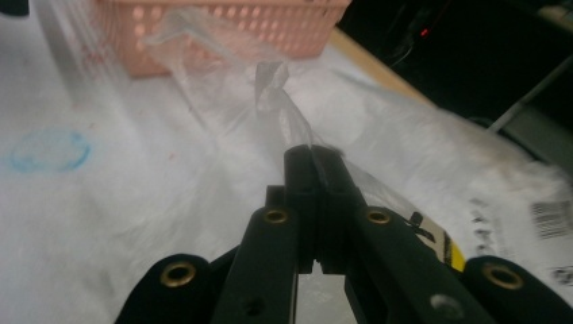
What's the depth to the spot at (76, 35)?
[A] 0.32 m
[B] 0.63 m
A
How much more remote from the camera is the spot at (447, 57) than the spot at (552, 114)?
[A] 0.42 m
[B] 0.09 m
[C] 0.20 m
A
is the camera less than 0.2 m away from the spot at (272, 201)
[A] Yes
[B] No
A
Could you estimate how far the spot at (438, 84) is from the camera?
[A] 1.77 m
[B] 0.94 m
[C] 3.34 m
A
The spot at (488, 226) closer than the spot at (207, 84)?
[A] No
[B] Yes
B
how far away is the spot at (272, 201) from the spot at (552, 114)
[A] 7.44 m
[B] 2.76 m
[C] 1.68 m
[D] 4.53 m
C
